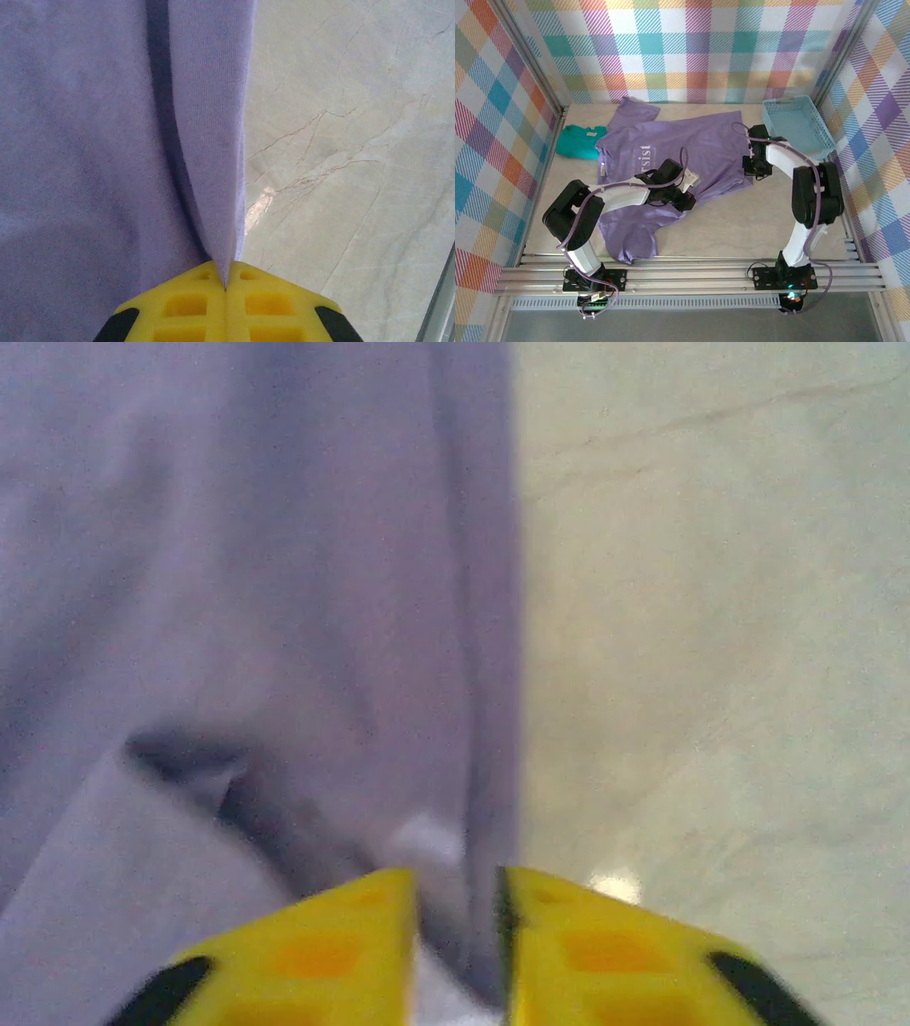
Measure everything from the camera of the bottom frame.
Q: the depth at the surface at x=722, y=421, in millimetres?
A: Depth: 102 millimetres.
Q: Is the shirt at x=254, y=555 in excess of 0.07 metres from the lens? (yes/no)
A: Yes.
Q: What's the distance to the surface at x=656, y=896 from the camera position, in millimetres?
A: Estimated at 124 millimetres.
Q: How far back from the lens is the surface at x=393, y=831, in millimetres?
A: The surface at x=393, y=831 sits about 123 millimetres away.
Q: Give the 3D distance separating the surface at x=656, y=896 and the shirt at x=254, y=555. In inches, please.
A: Close to 4.5 inches.
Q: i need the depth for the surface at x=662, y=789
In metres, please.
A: I'd say 0.119 metres.
